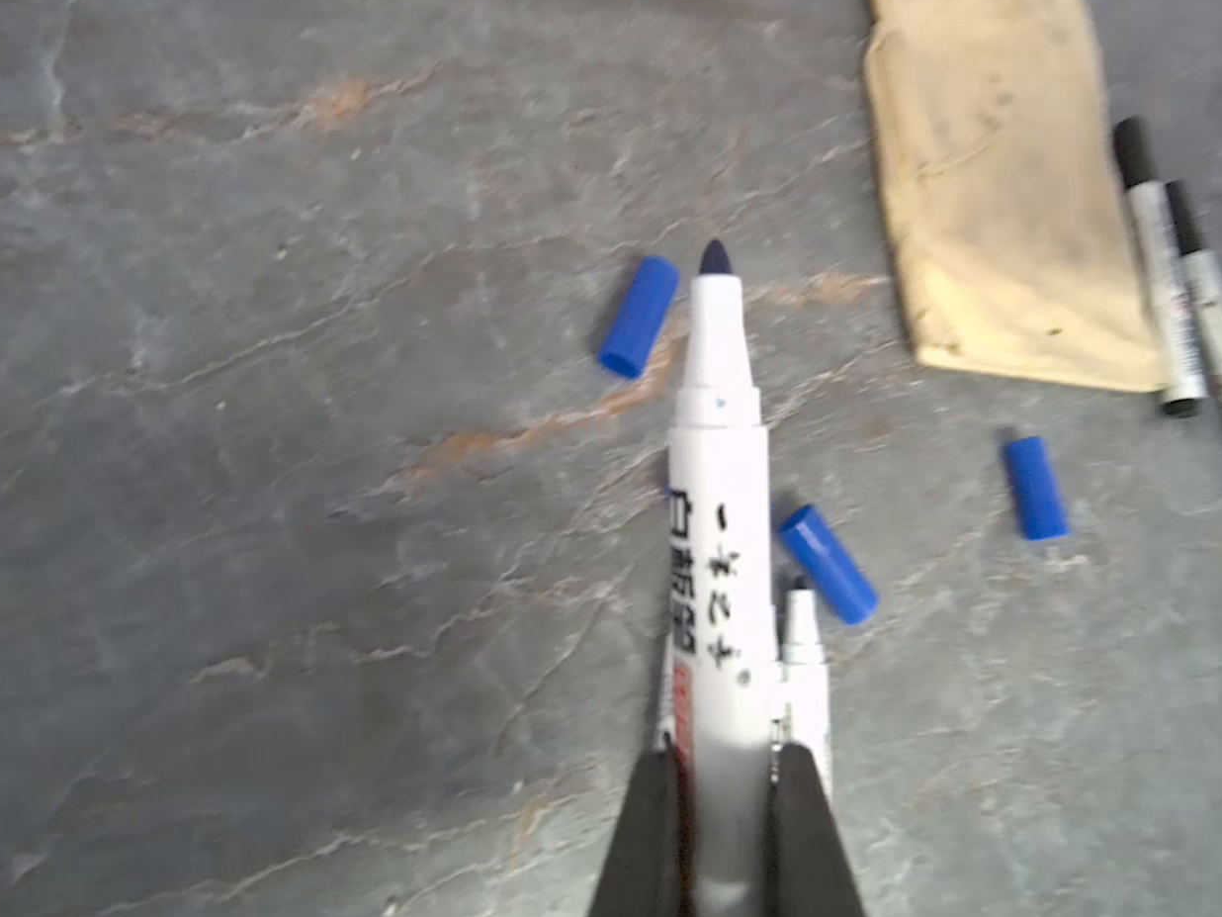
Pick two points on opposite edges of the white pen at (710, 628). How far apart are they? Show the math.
Actual size ~ 1.4 cm
Edge pixels: (671, 630), (773, 627)
Size in pixels = sqrt((773 - 671)**2 + (630 - 627)**2) = 102 px
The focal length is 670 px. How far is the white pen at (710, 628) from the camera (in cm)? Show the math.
Depth = focal length * actual size / size in pixels = 670 * 1.4 / 102 = 9.2 cm
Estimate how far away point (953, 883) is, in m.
0.20
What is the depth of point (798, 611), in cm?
19.3
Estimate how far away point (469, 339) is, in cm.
18.6
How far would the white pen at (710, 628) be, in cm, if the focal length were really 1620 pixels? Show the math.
Depth = focal length * actual size / size in pixels = 1620 * 1.4 / 102 = 22.2 cm
